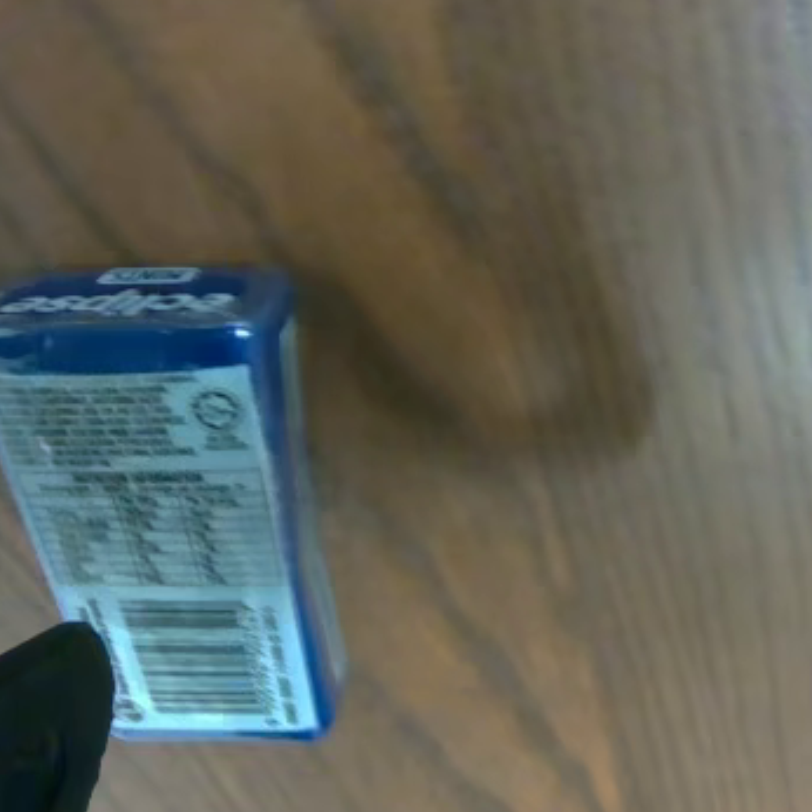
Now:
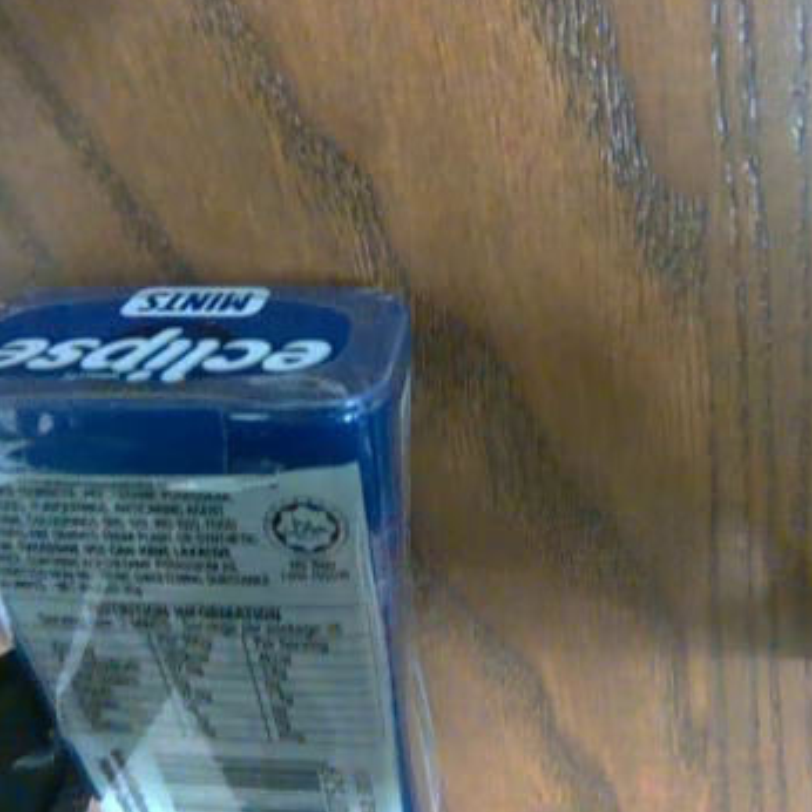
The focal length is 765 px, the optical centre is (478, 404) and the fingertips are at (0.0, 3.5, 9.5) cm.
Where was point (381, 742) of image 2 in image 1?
[279, 582]
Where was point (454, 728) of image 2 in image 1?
[373, 613]
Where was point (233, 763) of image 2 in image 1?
[176, 606]
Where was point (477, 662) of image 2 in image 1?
[384, 555]
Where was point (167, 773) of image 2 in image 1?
[128, 617]
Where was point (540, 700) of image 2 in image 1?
[439, 585]
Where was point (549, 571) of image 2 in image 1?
[426, 470]
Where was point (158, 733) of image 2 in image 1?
[122, 582]
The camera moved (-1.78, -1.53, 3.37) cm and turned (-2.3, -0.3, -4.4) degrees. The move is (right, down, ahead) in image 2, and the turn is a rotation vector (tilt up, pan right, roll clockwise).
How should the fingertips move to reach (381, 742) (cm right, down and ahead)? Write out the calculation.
In image 1: (279, 582)
Lens distortion: small
With the camera's turn undone = (279, 582) rotated by (2.3, 0.3, 4.4) degrees = (273, 534)
Shift in y = 534 - 742 = -208 px
Pixels from centre = 534 - 404 = 130 px
Depth = (focal length * move down - pixels from centre * move ahead) / shift = (765 * (-1.53) - 130 * 3.37) / (-208) = (-1170.45 - 438.1) / (-208) = -1608.55 / (-208) = 7.7 cm
Right of the camera = (x - centre x) * depth / focal length = (381 - 478) * 7.7 / 765 = -1.0 cm
Down from the camera = (y - centre y) * depth / focal length = (742 - 404) * 7.7 / 765 = 3.4 cm
From the fingertips = (right, down, depth) - fingertips = (-1.0, 3.4, 7.7) - (0.0, 3.5, 9.5) = (-1.0, -0.1, -1.8) cm
If I closed now, would that point be between the fingertips? yes
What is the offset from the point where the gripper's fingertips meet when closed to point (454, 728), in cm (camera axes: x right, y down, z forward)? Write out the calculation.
In image 1: (373, 613)
Lens distortion: small
With the camera's turn undone = (373, 613) rotated by (2.3, 0.3, 4.4) degrees = (364, 572)
Shift in y = 572 - 728 = -156 px
Pixels from centre = 572 - 404 = 168 px
Depth = (focal length * move down - pixels from centre * move ahead) / shift = (765 * (-1.53) - 168 * 3.37) / (-156) = (-1170.45 - 566.16) / (-156) = -1736.61 / (-156) = 11.1 cm
Right of the camera = (x - centre x) * depth / focal length = (454 - 478) * 11.1 / 765 = -0.3 cm
Down from the camera = (y - centre y) * depth / focal length = (728 - 404) * 11.1 / 765 = 4.7 cm
From the fingertips = (right, down, depth) - fingertips = (-0.3, 4.7, 11.1) - (0.0, 3.5, 9.5) = (-0.3, 1.2, 1.6) cm
If I closed now, would that point be between the fingertips? no
